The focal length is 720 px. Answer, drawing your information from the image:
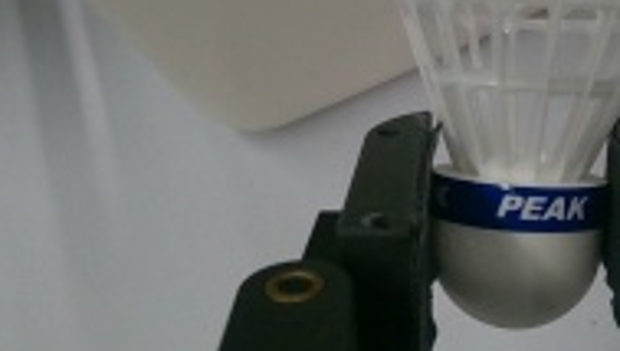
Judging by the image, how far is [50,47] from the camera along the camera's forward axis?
35.9cm

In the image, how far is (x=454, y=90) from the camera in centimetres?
8.5

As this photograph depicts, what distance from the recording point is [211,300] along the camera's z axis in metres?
0.284

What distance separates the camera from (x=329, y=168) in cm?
29.2

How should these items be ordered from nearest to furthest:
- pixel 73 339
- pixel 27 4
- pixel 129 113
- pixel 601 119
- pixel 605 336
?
1. pixel 601 119
2. pixel 605 336
3. pixel 73 339
4. pixel 129 113
5. pixel 27 4

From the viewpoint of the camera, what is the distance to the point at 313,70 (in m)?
0.267

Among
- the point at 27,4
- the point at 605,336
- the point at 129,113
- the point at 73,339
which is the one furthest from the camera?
the point at 27,4

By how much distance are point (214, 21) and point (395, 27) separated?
0.067m

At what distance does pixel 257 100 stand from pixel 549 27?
20.5cm

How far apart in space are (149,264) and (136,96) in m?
0.079

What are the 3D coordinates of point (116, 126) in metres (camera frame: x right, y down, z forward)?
(-0.082, -0.022, 0.330)

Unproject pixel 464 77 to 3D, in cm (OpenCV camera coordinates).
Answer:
(1.8, -1.2, 8.2)

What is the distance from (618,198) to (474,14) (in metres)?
0.031

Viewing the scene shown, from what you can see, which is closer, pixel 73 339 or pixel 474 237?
pixel 474 237

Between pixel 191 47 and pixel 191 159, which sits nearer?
pixel 191 47

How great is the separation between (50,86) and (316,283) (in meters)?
0.306

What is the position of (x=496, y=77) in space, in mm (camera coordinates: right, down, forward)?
(22, -11, 80)

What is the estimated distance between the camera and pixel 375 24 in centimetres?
25.2

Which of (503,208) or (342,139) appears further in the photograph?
(342,139)

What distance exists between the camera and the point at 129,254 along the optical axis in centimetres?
30.3

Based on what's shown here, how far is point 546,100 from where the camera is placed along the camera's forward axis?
3.13 inches

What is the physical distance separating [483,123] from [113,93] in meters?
0.277

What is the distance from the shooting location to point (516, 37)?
7.8 cm
